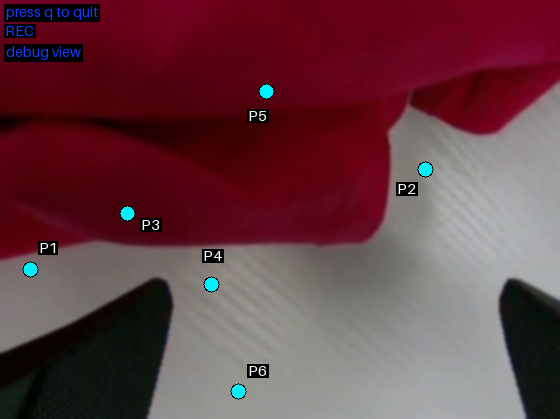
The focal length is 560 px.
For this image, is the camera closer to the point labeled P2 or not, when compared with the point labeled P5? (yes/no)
No
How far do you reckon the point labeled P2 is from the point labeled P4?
~8.2 centimeters
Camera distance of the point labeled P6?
The point labeled P6 sits about 20.4 centimeters away.
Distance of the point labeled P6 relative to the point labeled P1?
Roughly 8.2 centimeters.
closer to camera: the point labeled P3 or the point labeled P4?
The point labeled P3 sits closer.
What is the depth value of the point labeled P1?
The camera is 19.4 centimeters from the point labeled P1.
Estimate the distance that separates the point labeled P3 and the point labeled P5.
~4.1 centimeters
